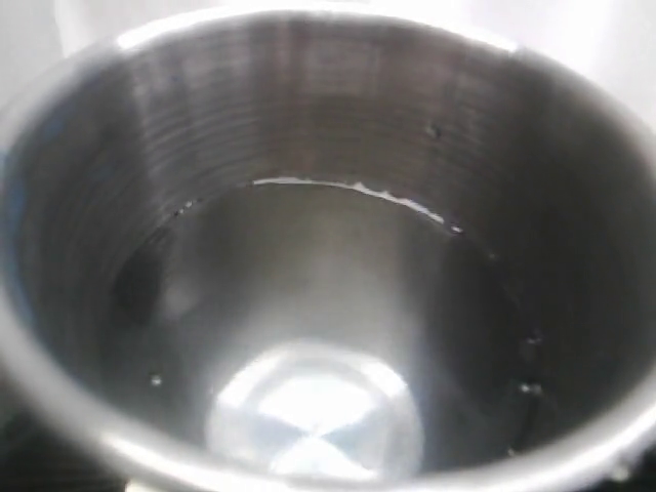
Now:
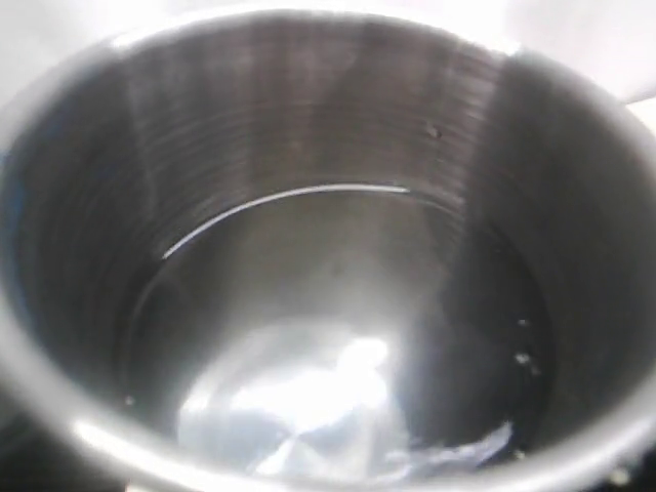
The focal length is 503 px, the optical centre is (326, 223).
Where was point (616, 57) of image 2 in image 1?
out of view
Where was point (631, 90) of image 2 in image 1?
out of view
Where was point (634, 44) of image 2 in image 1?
out of view
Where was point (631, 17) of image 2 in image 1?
out of view
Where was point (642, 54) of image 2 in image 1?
out of view
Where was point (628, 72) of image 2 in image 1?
out of view
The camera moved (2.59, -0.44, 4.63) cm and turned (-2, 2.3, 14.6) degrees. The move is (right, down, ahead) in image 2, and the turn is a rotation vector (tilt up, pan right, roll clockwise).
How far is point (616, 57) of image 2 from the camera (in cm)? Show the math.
Same point in image 1: out of view, so can't triangulate
Depth ≈ 47.7 cm
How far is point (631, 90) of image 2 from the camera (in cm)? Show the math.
Same point in image 1: out of view, so can't triangulate
Depth ≈ 50.7 cm
